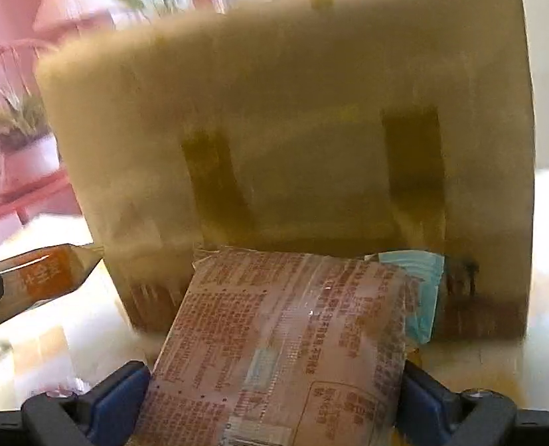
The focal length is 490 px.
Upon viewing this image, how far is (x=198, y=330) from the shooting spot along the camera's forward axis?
5.11 inches

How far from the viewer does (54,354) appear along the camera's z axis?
1.256ft

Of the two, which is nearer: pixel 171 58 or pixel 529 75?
pixel 529 75

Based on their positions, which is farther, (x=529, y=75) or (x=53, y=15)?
(x=53, y=15)

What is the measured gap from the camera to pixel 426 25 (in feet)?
0.674

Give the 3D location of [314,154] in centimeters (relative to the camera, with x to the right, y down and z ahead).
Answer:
(2.1, -3.5, 25.4)

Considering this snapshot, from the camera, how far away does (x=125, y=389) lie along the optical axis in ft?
0.368

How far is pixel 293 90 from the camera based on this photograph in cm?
24.0

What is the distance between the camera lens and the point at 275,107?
247 mm

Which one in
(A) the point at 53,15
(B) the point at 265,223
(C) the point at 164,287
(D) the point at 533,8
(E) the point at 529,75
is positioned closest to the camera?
(E) the point at 529,75

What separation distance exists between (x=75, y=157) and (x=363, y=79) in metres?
0.195

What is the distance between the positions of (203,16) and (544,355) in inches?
10.74

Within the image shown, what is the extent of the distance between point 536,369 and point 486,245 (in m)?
0.085

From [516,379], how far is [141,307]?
0.267m

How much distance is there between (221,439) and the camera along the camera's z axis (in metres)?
0.109

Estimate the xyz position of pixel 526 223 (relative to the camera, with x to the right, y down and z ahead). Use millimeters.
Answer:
(133, -1, 238)

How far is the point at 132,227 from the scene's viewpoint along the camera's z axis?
321mm
